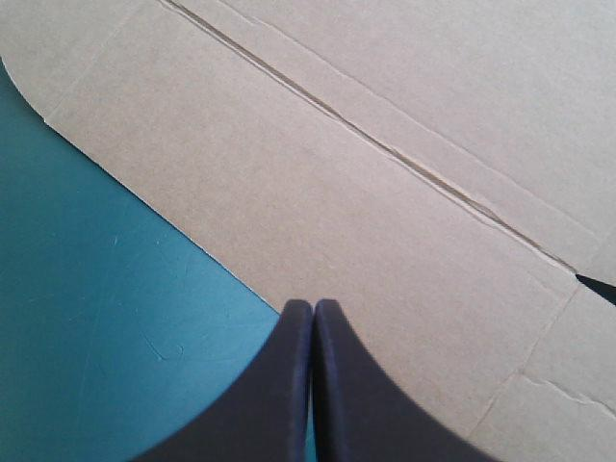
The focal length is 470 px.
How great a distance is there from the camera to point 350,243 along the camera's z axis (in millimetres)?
249

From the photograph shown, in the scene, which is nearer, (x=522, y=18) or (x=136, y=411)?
(x=136, y=411)

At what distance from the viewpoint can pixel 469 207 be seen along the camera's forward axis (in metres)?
0.258

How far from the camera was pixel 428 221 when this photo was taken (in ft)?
0.834

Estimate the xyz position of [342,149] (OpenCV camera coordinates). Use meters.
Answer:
(0.020, -0.034, 0.270)

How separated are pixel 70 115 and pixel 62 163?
0.030 metres

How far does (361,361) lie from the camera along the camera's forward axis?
8.9 centimetres

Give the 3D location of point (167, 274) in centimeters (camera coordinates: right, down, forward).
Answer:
(-7.0, 3.4, 24.2)

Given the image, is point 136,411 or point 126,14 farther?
point 126,14

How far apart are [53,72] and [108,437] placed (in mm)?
207

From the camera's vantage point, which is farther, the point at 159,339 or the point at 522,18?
the point at 522,18

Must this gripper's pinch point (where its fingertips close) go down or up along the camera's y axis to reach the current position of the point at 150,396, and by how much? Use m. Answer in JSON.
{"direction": "down", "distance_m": 0.054}

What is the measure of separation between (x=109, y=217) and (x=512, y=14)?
0.279 m

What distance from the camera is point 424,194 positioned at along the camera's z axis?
0.260m

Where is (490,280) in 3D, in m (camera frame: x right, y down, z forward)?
(0.093, 0.037, 0.243)

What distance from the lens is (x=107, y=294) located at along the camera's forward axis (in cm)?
23.8

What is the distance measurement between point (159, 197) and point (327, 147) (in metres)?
0.097

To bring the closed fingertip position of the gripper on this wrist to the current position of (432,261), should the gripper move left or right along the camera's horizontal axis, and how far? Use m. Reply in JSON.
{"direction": "right", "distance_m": 0.064}

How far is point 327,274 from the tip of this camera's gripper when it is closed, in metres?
0.121

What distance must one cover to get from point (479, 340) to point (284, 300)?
97mm

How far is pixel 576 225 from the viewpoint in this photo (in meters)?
0.255

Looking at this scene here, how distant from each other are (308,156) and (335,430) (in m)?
0.210

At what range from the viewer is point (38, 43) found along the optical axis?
0.964ft

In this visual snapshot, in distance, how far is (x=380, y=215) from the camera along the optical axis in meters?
0.255

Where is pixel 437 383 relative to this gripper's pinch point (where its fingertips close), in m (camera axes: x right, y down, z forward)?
(0.060, 0.050, 0.102)
